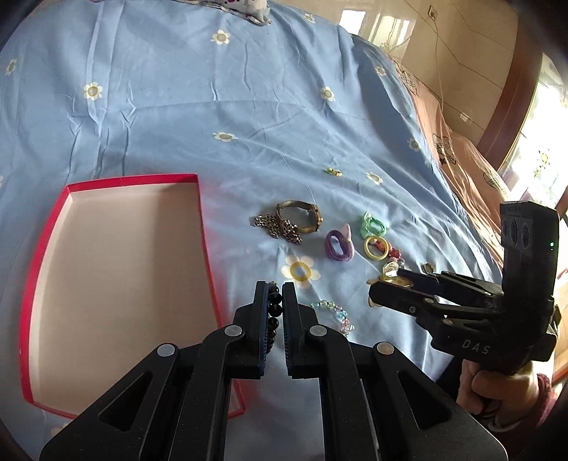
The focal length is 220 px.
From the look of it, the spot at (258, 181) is 32.2 cm from the camera.
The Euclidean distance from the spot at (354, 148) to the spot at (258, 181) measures 36.4 cm.
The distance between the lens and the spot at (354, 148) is 54.2 cm.
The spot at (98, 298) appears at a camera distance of 16.2 cm.
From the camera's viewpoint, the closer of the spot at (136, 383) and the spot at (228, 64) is the spot at (136, 383).
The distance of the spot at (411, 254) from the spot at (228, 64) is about 56.0 cm.
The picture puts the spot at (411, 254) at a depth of 30.1 cm.
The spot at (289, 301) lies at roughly 10.2 cm from the camera.
